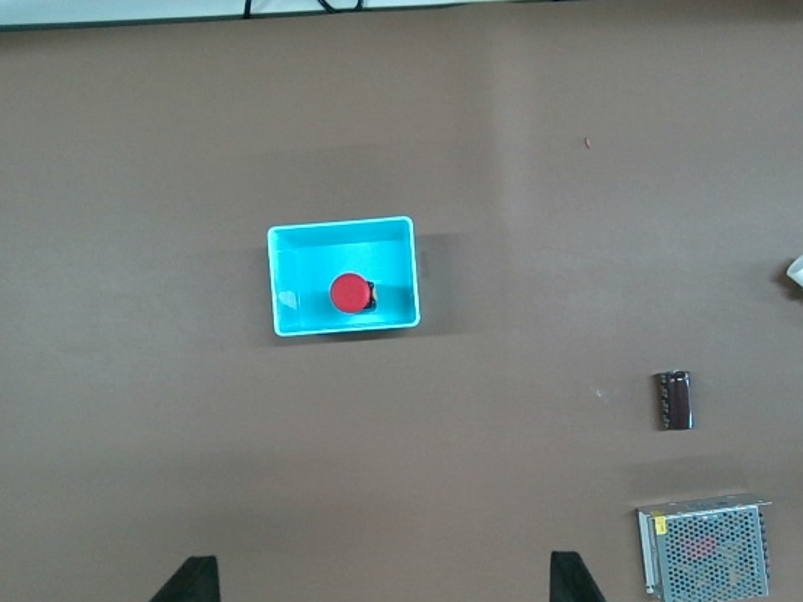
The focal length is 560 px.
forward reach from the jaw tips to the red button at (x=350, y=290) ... 0.383 m.
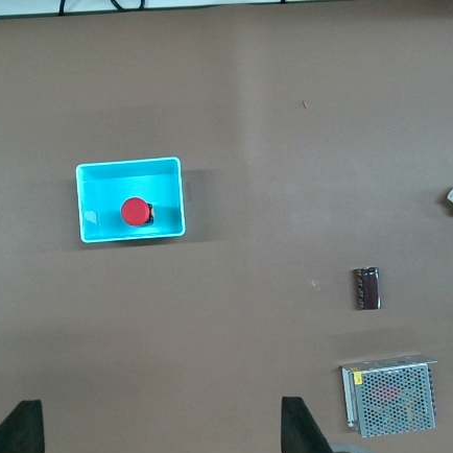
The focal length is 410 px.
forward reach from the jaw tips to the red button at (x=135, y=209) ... 0.388 m.
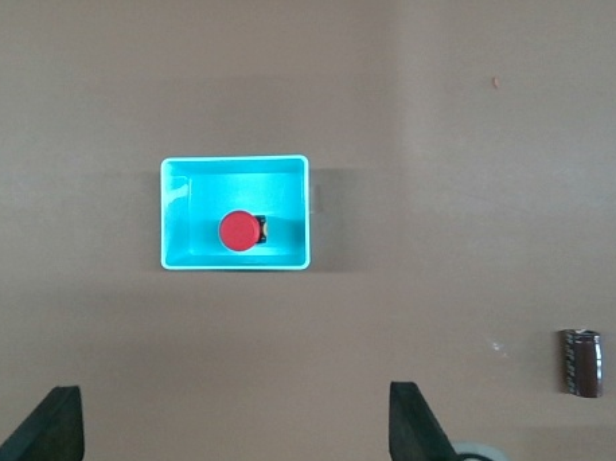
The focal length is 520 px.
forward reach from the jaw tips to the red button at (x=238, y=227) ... 0.326 m.
